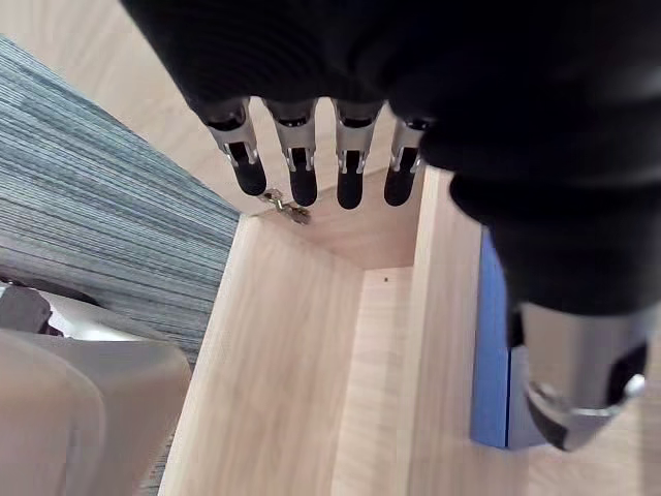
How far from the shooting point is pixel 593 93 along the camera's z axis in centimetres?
4.0

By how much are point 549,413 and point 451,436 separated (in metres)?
0.28

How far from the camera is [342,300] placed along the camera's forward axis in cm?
74.3

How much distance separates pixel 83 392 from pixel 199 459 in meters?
0.46

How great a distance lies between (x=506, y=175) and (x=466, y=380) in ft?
1.09

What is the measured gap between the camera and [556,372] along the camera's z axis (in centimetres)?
5.9

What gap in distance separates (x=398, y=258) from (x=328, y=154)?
33.3 cm

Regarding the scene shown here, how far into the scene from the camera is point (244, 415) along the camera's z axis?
56.5 centimetres

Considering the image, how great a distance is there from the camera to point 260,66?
64 millimetres

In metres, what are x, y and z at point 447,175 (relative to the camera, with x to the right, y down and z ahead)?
(0.120, -0.089, 0.347)

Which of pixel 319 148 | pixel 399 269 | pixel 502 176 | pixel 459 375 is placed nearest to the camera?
pixel 502 176

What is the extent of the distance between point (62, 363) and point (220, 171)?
0.41 m

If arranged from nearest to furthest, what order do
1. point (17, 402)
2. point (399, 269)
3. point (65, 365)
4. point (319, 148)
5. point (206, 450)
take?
point (17, 402) → point (65, 365) → point (319, 148) → point (206, 450) → point (399, 269)

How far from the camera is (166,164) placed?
58.1cm

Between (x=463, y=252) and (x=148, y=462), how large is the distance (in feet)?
1.11

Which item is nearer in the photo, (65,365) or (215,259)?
(65,365)

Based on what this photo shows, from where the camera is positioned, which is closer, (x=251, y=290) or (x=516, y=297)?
(x=516, y=297)

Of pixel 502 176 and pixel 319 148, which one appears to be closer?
pixel 502 176

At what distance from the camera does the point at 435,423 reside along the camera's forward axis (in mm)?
284

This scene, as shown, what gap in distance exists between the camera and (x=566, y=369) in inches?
2.24

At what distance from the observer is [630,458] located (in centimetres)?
41.0

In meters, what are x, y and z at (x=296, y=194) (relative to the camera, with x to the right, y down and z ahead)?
(-0.025, -0.035, 0.181)

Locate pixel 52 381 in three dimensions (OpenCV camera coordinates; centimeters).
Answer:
(-13.4, 5.9, 14.4)
